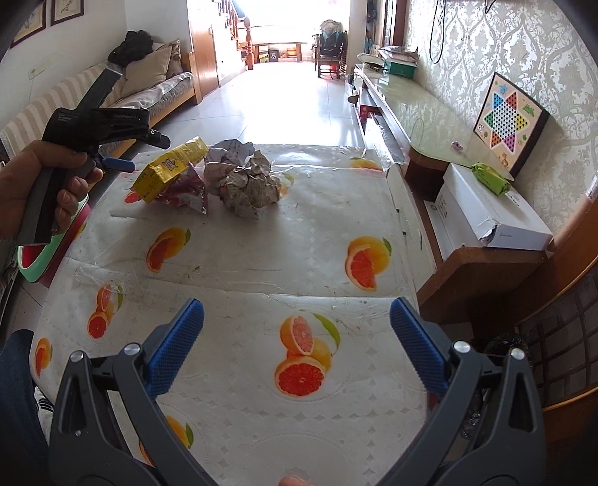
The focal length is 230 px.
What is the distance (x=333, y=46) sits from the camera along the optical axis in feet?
7.17

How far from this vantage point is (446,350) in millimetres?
62

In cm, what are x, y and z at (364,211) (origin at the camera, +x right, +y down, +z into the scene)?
(8.9, -3.0, 29.4)

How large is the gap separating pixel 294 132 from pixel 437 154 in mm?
1071

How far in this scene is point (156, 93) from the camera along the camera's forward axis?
1.26m

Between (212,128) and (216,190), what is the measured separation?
1.50m

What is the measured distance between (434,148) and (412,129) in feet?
0.37

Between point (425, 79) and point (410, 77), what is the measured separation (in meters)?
0.22

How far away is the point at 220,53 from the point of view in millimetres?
2132

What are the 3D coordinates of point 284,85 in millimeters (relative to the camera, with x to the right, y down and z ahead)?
(-141, -1689, 2226)

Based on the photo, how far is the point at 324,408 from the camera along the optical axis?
0.494 ft

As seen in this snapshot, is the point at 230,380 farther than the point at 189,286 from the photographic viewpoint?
No

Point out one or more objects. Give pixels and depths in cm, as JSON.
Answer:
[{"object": "fruit-printed tabletop", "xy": [262, 239], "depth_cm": 26.7}]

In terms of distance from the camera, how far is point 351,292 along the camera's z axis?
8.73 inches

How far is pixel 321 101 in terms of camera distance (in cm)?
183.6

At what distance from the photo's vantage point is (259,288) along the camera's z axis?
0.23 m

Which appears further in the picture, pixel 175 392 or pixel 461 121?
pixel 461 121

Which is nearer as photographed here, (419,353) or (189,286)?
(419,353)
